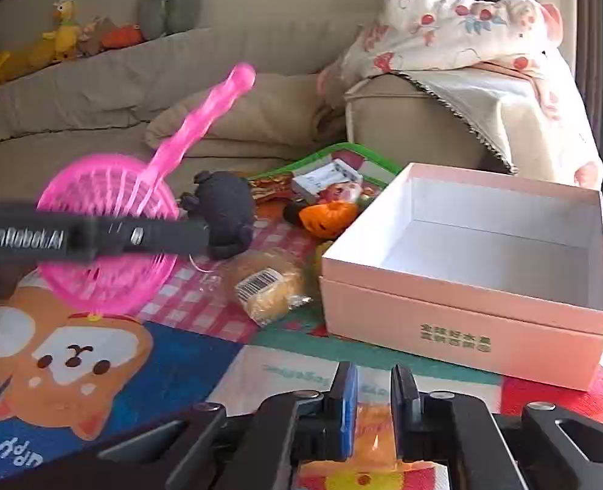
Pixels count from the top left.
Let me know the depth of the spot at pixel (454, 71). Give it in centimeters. 55.3 centimeters
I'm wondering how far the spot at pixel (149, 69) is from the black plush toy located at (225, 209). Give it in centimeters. 118.5 centimeters
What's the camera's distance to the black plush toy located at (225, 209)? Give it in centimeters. 44.4 centimeters
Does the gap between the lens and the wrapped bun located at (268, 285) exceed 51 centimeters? no
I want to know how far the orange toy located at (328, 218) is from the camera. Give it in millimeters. 441 millimeters
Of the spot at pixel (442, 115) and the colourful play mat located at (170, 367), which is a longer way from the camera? the spot at pixel (442, 115)
